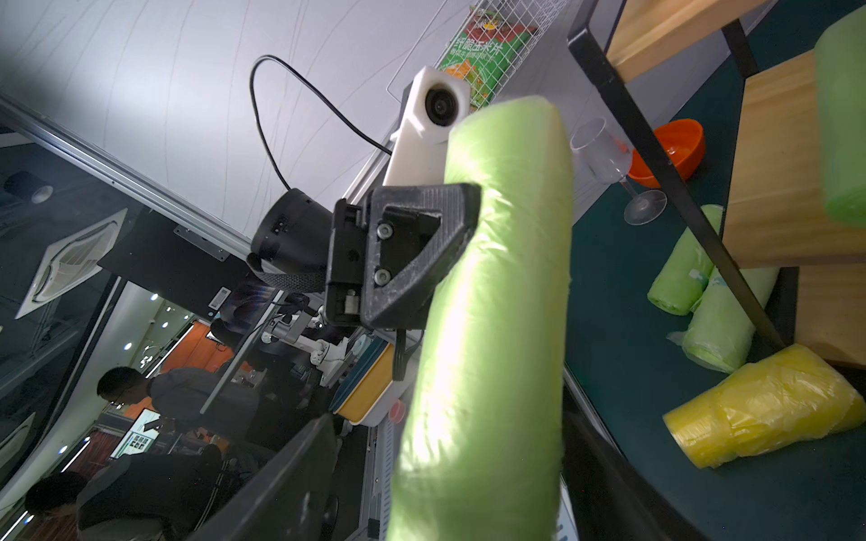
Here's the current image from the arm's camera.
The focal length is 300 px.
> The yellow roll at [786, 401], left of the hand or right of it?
right
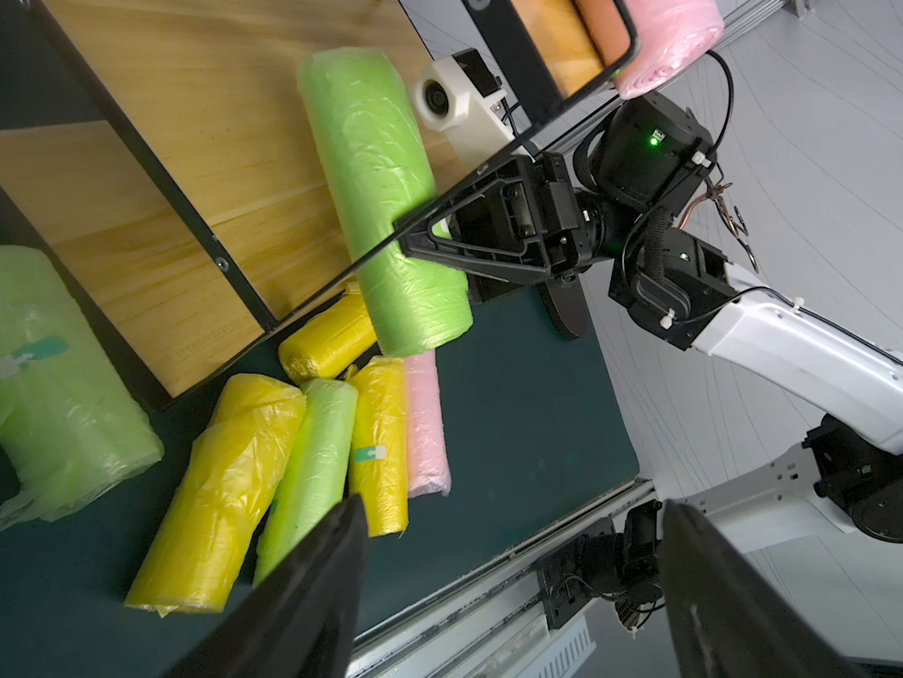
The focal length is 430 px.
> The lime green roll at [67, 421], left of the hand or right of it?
left
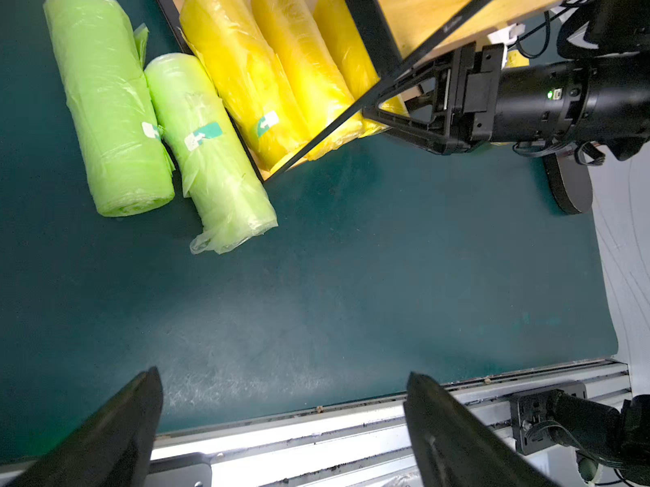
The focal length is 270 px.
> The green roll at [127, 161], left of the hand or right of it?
left
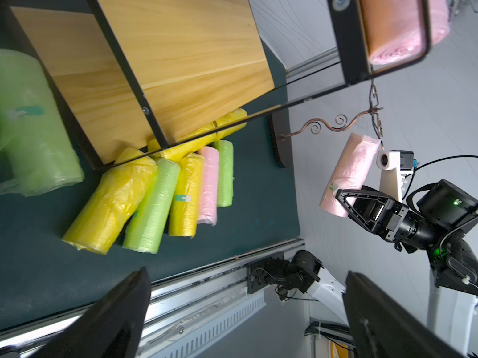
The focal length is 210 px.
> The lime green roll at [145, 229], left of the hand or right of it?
left
